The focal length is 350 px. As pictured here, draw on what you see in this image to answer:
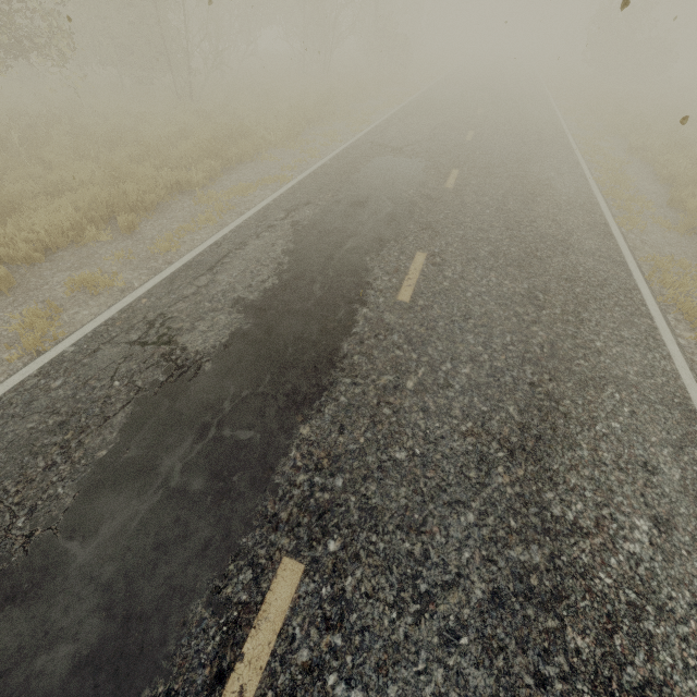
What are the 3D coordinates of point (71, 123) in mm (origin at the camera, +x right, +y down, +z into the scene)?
(-8655, -7023, 10883)

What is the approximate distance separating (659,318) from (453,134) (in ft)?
33.4

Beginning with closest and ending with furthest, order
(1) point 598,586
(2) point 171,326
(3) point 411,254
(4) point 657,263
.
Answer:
(1) point 598,586, (2) point 171,326, (3) point 411,254, (4) point 657,263

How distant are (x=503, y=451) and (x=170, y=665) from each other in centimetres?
298

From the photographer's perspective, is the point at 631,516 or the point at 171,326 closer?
the point at 631,516

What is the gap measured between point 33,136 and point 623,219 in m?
15.0

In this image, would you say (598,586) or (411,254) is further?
(411,254)

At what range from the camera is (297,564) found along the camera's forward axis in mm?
2537

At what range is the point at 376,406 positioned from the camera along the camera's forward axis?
11.8 feet

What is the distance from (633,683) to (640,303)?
508cm

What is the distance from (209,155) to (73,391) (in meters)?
7.90

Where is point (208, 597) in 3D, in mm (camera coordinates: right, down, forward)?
(-954, 1697, 2377)

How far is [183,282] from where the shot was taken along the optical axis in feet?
17.1

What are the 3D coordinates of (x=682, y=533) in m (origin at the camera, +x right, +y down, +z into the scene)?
(2.79, 1.54, 2.91)

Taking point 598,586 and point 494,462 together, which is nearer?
point 598,586

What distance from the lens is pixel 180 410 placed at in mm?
3490

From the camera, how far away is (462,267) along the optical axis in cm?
573

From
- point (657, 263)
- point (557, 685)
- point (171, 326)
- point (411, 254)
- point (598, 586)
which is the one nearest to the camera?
point (557, 685)

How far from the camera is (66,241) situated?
6234mm

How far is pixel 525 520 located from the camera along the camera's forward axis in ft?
9.42

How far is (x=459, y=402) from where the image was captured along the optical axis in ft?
12.1

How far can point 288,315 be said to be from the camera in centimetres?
463

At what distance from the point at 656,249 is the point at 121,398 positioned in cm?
970
